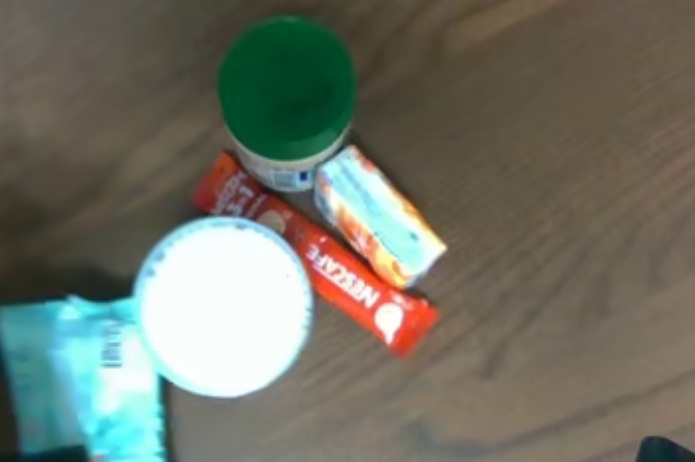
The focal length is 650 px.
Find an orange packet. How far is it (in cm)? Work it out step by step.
Pixel: (401, 315)
Edge pixels: (206, 175), (422, 336)
Apparent span = √((422 - 206)² + (336 - 175)²) = 269 px
Physical span ≈ 15.5 cm
Depth = focal length · physical span / apparent span = 650 · 15.5 / 269 = 37.5 cm
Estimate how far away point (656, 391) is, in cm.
35.3
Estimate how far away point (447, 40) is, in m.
0.40
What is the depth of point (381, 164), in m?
0.38
